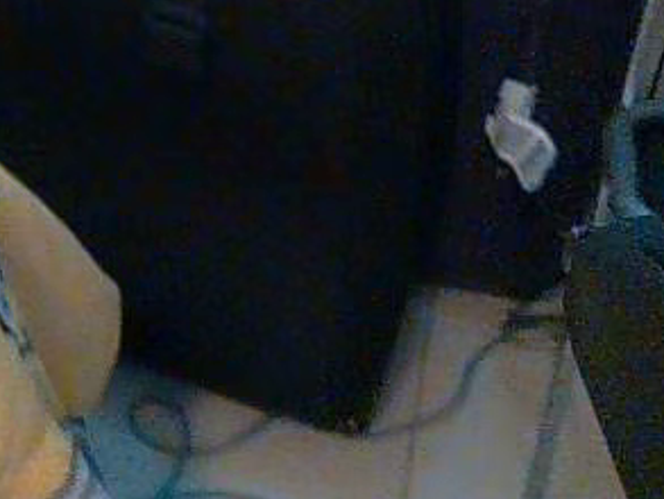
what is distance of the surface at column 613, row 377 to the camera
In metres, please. 0.098
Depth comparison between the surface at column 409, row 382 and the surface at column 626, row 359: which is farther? surface at column 409, row 382
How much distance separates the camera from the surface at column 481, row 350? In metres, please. 1.111
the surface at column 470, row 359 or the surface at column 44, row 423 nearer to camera surface at column 44, row 423
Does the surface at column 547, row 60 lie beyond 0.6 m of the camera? yes
